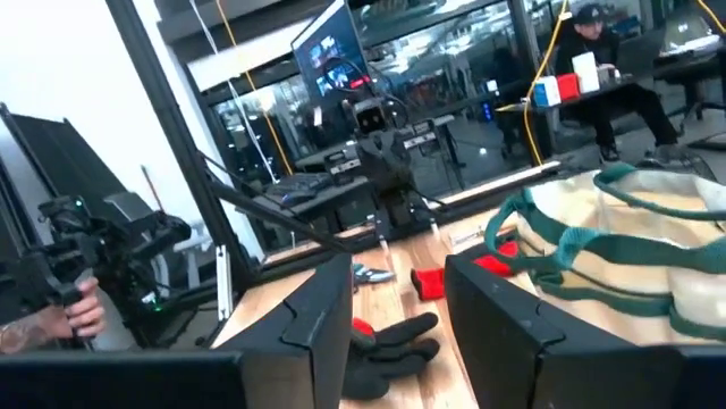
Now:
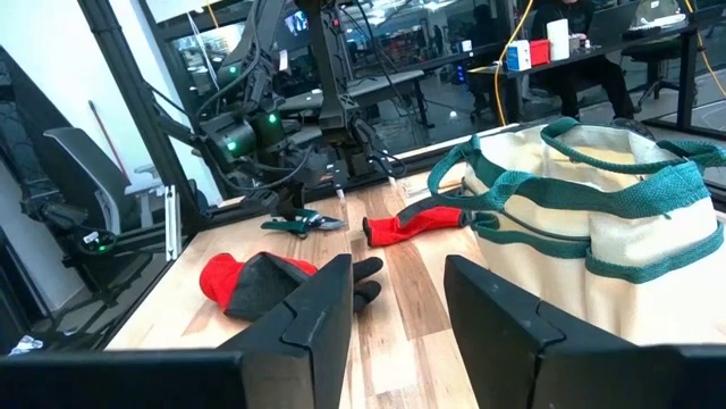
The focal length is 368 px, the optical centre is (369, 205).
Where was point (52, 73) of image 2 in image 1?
[112, 144]
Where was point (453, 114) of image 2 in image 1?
[482, 151]
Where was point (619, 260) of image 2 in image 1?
[710, 320]
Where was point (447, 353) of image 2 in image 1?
out of view
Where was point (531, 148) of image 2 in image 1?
[583, 194]
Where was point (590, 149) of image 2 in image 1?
[651, 194]
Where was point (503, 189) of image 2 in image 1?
[569, 248]
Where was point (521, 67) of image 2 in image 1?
[550, 102]
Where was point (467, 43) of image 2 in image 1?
[492, 83]
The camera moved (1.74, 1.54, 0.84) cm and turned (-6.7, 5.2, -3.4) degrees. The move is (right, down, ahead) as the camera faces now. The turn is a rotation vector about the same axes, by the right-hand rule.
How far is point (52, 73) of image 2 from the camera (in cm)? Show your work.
In image 1: (112, 144)
Lens distortion: small
With the camera's turn undone = (112, 144) rotated by (6.7, -5.2, 3.4) degrees = (56, 74)
Shift in x = 56 - 52 = 4 px, too small to triangulate
Depth ~ 286.5 cm
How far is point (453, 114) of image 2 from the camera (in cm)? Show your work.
In image 1: (482, 151)
Lens distortion: small
With the camera's turn undone = (482, 151) rotated by (6.7, -5.2, 3.4) degrees = (453, 114)
Shift in x = 453 - 453 = 0 px, too small to triangulate
Depth ~ 367.2 cm
